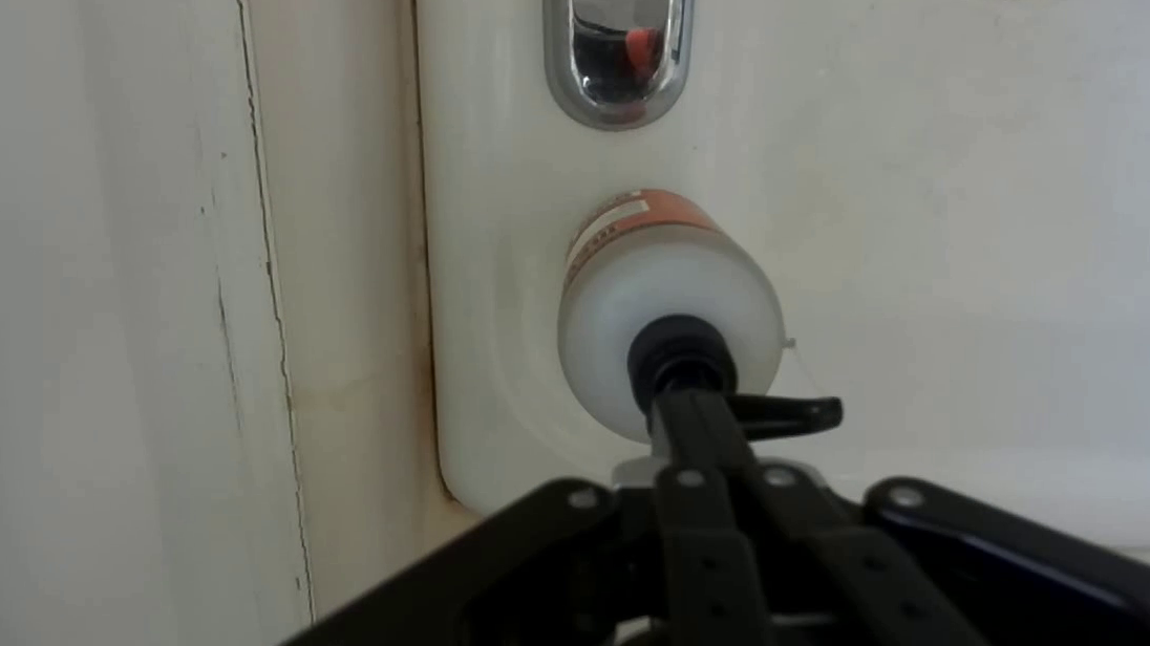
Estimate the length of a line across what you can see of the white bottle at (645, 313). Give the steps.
Physical size ≈ 5.9 cm
Opposite edges: (559, 349), (758, 266)
Apparent size = √((758 - 559)² + (349 - 266)²) = 216 px
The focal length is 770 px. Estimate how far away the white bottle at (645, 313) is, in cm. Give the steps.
Distance = focal length × physical size / apparent size = 770 × 5.9 / 216 = 21.0 cm
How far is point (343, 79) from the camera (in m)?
0.254
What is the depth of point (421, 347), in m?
0.341
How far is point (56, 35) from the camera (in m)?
0.154
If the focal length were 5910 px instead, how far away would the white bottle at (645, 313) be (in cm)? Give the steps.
Distance = focal length × physical size / apparent size = 5910 × 5.9 / 216 = 161.4 cm
